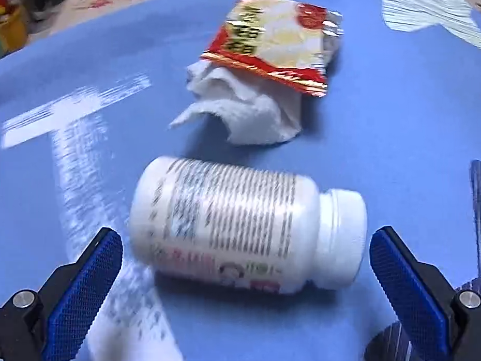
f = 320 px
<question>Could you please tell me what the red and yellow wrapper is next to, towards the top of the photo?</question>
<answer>A crumpled white tissue</answer>
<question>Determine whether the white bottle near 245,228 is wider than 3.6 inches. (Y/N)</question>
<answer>N</answer>
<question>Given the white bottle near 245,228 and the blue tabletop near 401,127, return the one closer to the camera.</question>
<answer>the white bottle</answer>
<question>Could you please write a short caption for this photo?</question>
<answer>A white bottle lies on its side on a blue surface between two gripper fingers.</answer>
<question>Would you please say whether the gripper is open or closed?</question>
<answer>The gripper is open.</answer>
